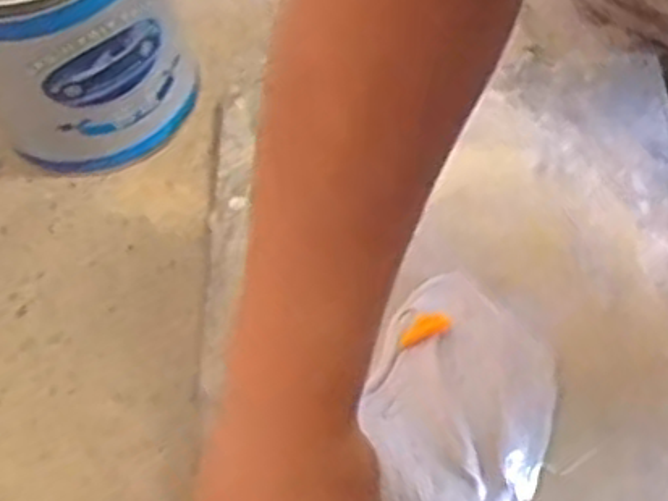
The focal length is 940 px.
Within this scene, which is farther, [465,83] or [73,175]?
[73,175]

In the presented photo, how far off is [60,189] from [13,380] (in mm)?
150

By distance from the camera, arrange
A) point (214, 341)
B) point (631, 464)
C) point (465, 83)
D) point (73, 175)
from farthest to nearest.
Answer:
1. point (73, 175)
2. point (214, 341)
3. point (631, 464)
4. point (465, 83)

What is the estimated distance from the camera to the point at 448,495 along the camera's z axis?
0.508m

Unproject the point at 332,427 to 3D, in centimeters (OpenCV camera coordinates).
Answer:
(0.0, 7.5, 40.1)

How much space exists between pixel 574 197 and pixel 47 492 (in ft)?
1.244

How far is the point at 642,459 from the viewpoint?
1.730ft

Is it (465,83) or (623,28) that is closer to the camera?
(465,83)

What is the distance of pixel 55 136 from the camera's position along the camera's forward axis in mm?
661

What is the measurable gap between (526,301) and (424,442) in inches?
4.65

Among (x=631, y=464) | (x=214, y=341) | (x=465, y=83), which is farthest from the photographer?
(x=214, y=341)

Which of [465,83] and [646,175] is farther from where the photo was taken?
[646,175]

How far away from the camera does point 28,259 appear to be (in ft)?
2.164

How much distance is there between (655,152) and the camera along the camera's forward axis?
638mm

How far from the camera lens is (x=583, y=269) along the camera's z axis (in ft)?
1.964

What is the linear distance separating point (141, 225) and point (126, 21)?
0.142m

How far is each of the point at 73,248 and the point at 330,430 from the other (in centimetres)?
32.4

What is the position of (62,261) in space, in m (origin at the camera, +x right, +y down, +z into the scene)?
(-0.184, 0.007, 0.656)

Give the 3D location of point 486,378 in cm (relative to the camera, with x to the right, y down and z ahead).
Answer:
(9.1, 7.6, 55.7)

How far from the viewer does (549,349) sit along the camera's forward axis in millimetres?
569

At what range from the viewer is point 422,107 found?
1.136ft

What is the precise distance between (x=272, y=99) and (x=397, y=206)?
0.066m

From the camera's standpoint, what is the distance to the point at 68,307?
63.6 centimetres
